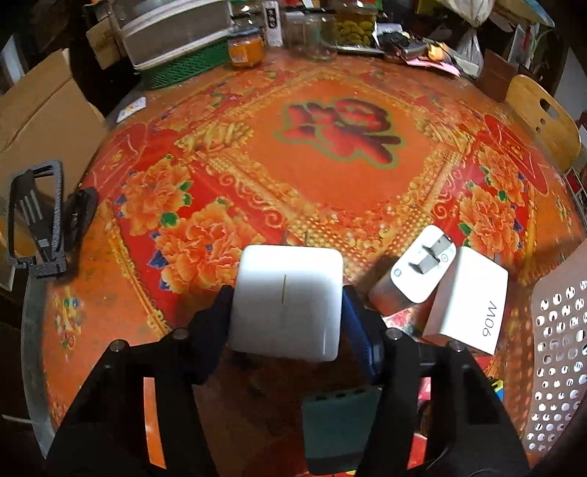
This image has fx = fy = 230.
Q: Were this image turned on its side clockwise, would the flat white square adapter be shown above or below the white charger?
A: above
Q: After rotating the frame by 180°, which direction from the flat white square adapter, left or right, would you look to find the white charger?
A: left
